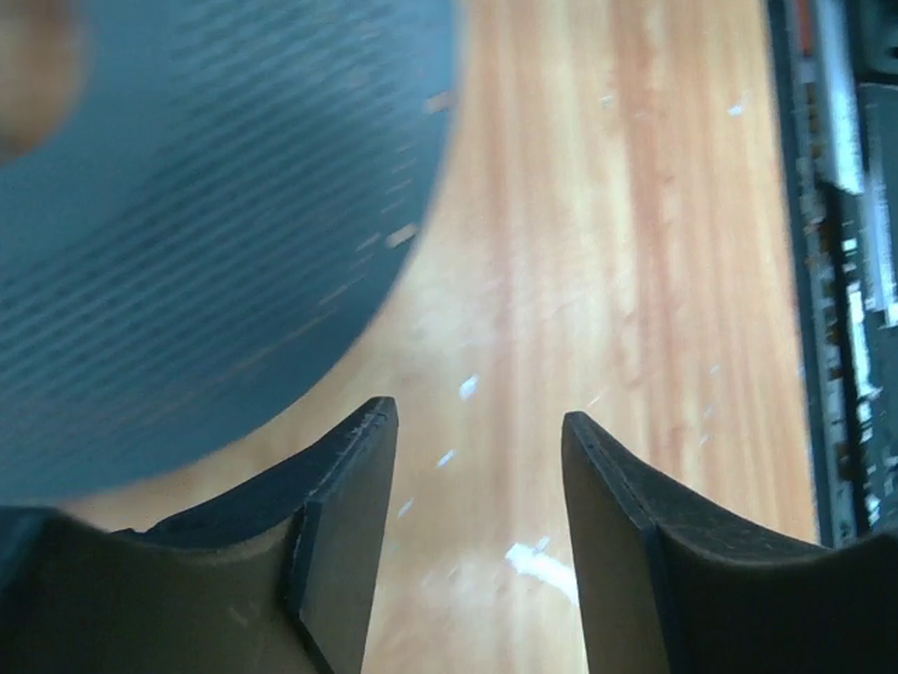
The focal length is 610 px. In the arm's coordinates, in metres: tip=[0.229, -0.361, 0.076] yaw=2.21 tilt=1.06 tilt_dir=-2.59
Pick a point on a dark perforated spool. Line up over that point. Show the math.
Dark perforated spool: pixel (133, 281)
Where the gripper would land: (448, 428)
Offset right in the image ~ -0.075 m
Offset up in the image ~ 0.025 m
Image right, in the arm's axes = (cos(yaw), sin(yaw)) = (cos(2.21), sin(2.21)) = (-0.597, 0.803)
Image up, in the arm's axes = (-sin(yaw), cos(yaw)) = (-0.803, -0.597)
Move = offset right * image right + offset up * image up = -0.075 * (-0.597, 0.803) + 0.025 * (-0.803, -0.597) = (0.025, -0.075) m
Goal = tip + move = (0.229, -0.361) + (0.025, -0.075) = (0.254, -0.436) m
Length of the move = sqrt(0.025**2 + (-0.075)**2) = 0.079 m
Lined up already (within 0.02 m)? 0.079 >= 0.02, so no
